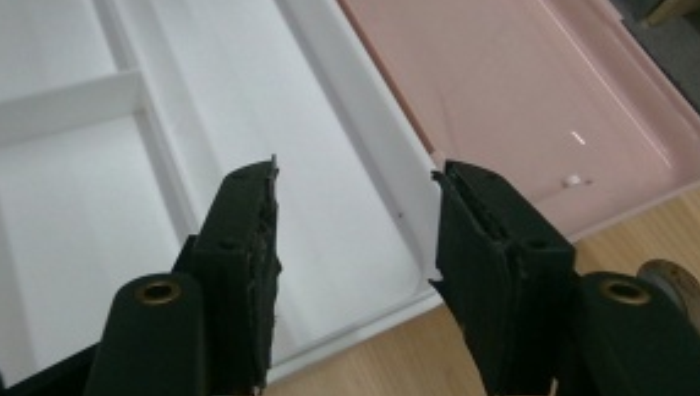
From the camera's viewpoint, the closer of the spot at (454, 326) and the spot at (79, 179) is the spot at (79, 179).
Checking the spot at (233, 69) against the spot at (676, 235), the farther from the camera turns out to be the spot at (676, 235).
The distance between the lens and the spot at (50, 336) is 15.1 cm.
In this image, the depth of the spot at (104, 28) is roughly 20.0 cm.
The distance between the lens and the spot at (363, 1) is 26.1 cm.
